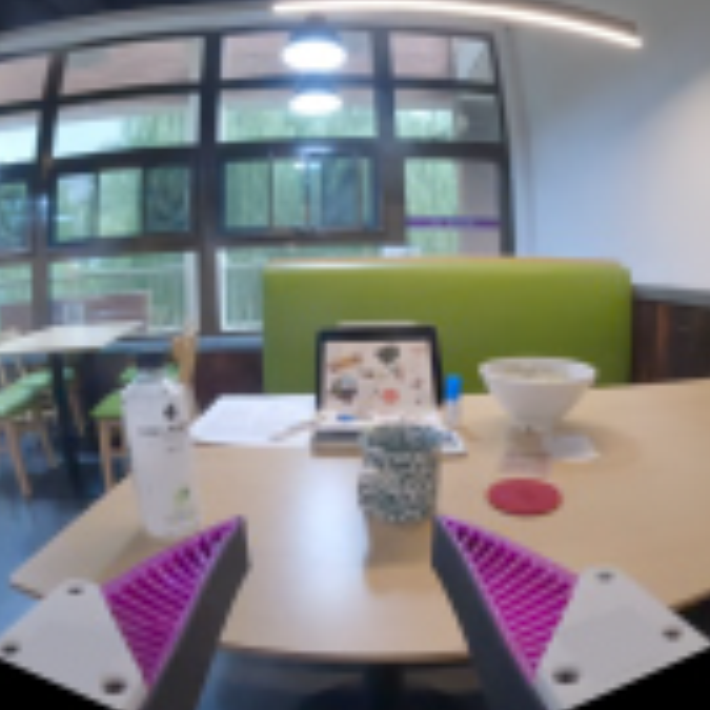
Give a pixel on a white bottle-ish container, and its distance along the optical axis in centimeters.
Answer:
(160, 444), 41.2 centimeters

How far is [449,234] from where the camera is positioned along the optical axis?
3269 millimetres

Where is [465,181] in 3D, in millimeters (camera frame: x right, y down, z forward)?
(839, -1304, 3228)

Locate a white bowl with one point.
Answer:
(539,397)

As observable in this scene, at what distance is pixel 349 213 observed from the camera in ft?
10.34

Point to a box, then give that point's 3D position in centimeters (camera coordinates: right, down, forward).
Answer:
(376, 376), at (4.2, 4.2, 92.3)

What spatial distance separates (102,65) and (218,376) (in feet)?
8.73

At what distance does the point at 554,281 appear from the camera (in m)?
1.41

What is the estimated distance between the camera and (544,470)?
0.57m

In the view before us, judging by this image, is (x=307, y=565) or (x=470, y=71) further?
(x=470, y=71)

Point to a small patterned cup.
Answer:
(397, 481)

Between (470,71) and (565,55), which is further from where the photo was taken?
(470,71)

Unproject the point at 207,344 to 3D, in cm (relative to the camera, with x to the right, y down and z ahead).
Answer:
(-96.8, -6.7, 292.1)

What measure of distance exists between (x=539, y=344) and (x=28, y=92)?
3998 mm

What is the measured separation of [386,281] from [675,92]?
1.38 metres

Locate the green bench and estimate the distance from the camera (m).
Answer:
[439, 302], 1.370 m

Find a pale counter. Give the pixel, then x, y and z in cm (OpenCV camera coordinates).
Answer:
[675,470], at (44.6, 16.3, 50.6)

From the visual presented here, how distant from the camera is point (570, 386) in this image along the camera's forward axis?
2.204 feet

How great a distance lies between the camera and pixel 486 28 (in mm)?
2930

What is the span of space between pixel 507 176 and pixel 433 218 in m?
0.71

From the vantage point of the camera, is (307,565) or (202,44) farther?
(202,44)

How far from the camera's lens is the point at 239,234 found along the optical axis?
3.06 m

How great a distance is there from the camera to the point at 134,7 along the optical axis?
8.066ft
